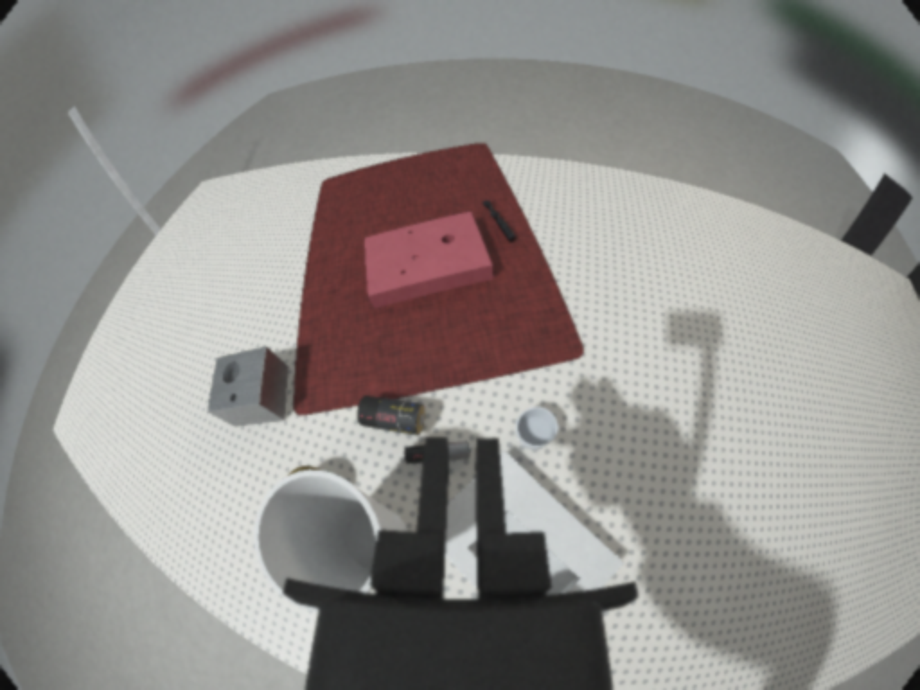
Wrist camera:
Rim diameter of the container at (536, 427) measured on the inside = 29 mm
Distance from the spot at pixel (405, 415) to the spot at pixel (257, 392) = 133 mm
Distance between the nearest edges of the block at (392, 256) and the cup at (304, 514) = 188 mm
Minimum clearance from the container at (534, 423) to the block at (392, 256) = 145 mm
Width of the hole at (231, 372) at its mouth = 23 mm
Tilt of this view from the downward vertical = 30 deg
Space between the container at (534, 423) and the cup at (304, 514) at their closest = 105 mm
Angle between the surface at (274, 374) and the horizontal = 90 deg
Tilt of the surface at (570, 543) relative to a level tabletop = 0 deg
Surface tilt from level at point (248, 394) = 1 deg
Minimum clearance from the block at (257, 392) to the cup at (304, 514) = 107 mm
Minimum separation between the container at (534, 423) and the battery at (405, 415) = 72 mm
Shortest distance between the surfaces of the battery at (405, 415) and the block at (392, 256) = 101 mm
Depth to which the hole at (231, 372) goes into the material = 9 mm
